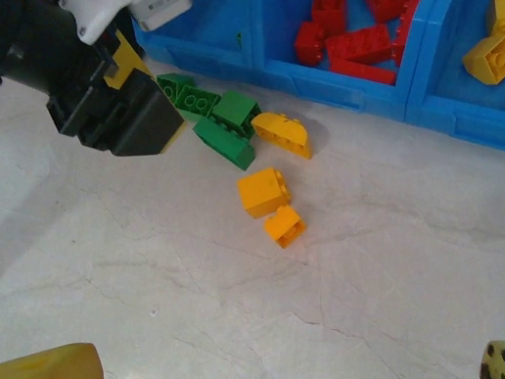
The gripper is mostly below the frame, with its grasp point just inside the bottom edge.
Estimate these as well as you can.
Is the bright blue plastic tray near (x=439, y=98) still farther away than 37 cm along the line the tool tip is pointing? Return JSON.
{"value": false}
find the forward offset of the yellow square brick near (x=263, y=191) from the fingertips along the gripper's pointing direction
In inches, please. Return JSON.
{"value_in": 10.5}
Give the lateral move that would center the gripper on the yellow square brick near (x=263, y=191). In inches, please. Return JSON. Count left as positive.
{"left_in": 0.9}
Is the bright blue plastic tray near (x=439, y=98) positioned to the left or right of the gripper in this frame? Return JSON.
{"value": "right"}
